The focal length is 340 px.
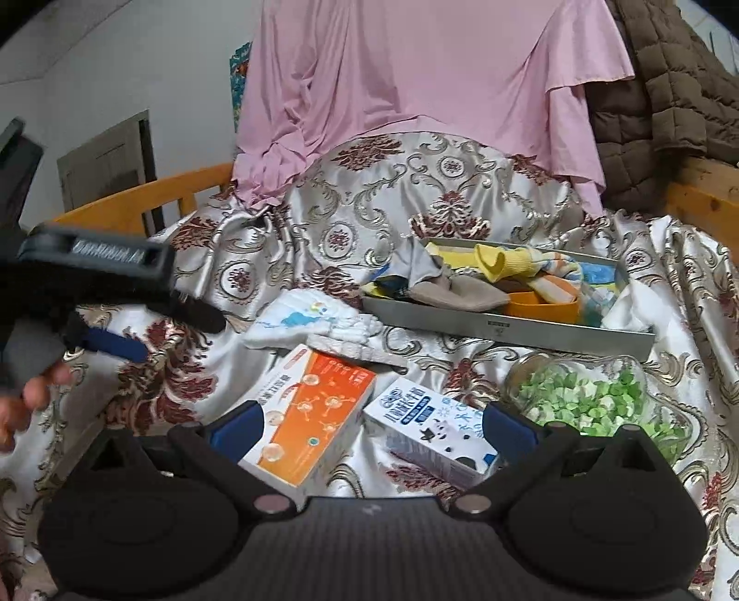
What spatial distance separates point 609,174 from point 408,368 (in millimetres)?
690

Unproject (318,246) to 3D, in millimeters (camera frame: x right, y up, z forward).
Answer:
(-94, 129, 569)

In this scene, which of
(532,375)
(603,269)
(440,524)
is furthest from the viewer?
(603,269)

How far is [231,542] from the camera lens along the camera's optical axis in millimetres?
43

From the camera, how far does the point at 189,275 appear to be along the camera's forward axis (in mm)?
379

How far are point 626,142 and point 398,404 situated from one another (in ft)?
2.668

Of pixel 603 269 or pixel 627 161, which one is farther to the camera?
pixel 627 161

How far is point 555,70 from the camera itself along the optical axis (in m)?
0.578

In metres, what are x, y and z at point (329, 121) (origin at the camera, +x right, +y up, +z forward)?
(-0.141, 0.631, 0.946)

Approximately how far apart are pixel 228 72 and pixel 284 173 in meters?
0.673

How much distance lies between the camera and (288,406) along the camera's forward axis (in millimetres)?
235

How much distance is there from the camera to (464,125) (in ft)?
2.877

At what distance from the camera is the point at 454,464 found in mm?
219

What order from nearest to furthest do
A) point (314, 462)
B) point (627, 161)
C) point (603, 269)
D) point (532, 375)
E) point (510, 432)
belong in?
point (510, 432), point (314, 462), point (532, 375), point (603, 269), point (627, 161)

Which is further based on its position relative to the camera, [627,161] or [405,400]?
[627,161]

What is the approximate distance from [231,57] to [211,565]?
1489mm

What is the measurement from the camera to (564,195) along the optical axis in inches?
23.43

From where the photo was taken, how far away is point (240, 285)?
0.419 metres

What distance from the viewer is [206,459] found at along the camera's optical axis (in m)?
0.069

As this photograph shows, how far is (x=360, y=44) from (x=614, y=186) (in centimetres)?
87.4

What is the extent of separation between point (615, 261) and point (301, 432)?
1.749 feet

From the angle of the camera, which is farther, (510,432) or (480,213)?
(480,213)

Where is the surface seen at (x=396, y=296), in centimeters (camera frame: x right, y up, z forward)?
(2.6, 3.0, 40.3)
